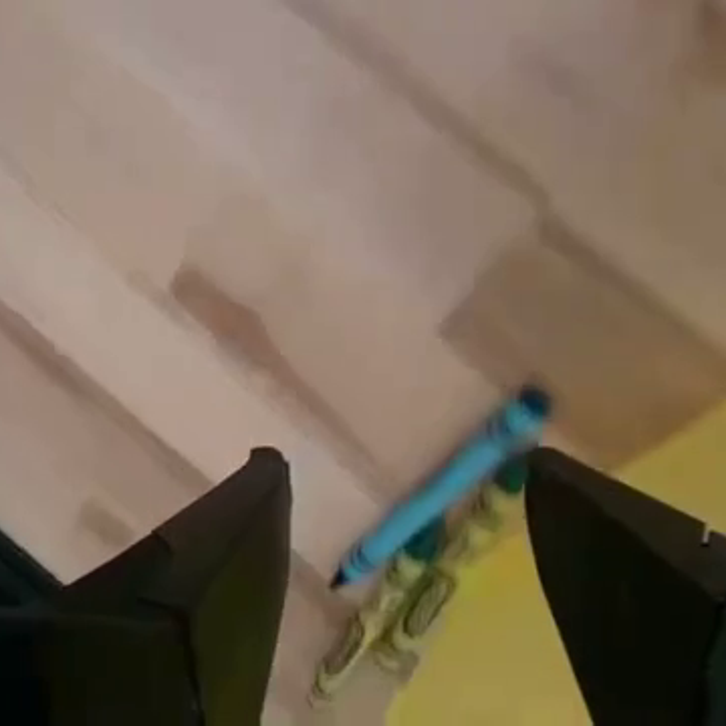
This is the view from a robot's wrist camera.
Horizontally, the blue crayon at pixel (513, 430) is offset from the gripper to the right.
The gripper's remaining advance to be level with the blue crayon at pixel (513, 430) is 5 cm.
